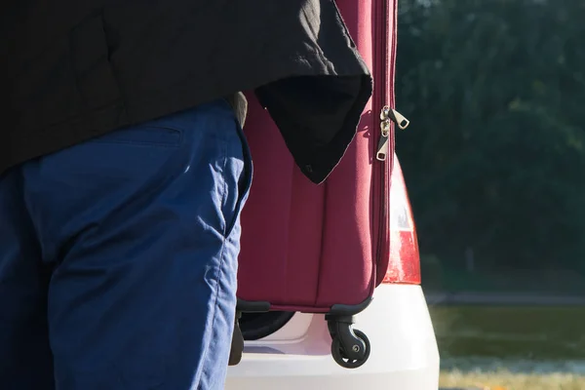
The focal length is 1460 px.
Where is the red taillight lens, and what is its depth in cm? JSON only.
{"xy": [402, 234], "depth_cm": 239.6}
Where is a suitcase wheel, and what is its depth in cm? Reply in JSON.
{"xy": [348, 345], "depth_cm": 198.2}
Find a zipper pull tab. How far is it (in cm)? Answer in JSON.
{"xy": [383, 138], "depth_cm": 197.8}
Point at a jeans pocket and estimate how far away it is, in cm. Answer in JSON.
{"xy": [242, 179], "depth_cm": 165.8}
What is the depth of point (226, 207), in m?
1.60
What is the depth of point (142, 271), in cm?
155.1
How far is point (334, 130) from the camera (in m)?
1.69
